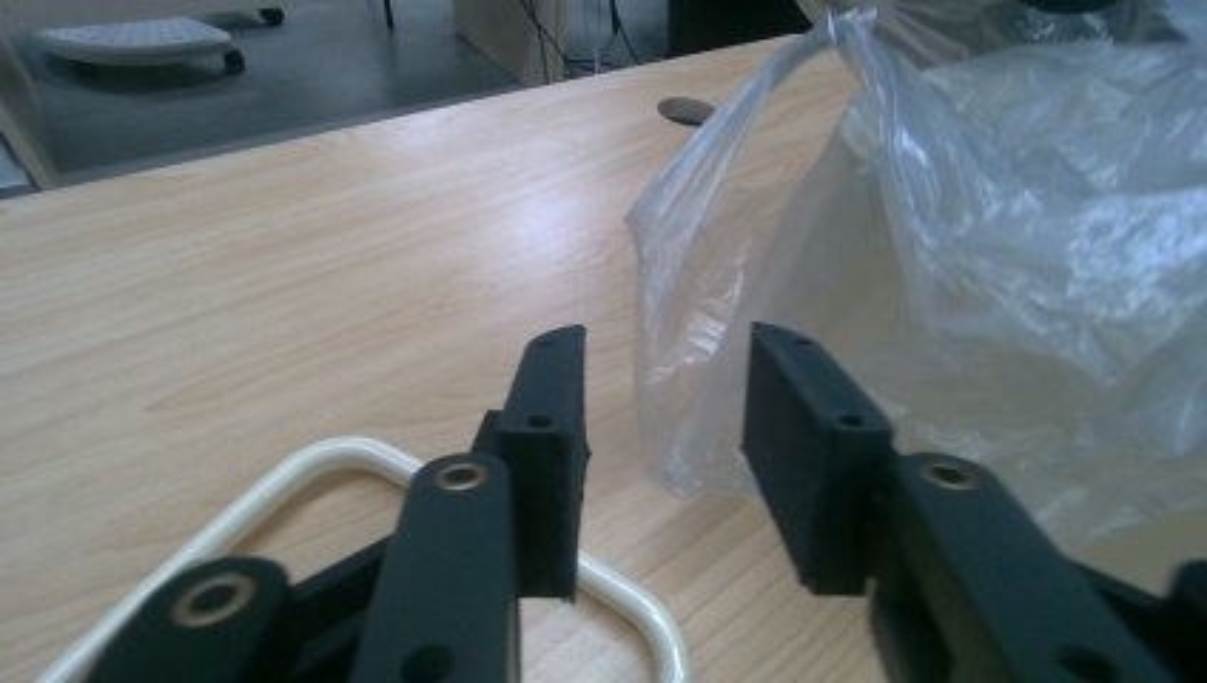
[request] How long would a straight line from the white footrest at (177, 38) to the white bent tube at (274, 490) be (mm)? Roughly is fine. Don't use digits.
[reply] one thousand eight hundred millimetres
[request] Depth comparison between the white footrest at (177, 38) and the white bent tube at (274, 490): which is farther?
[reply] the white footrest
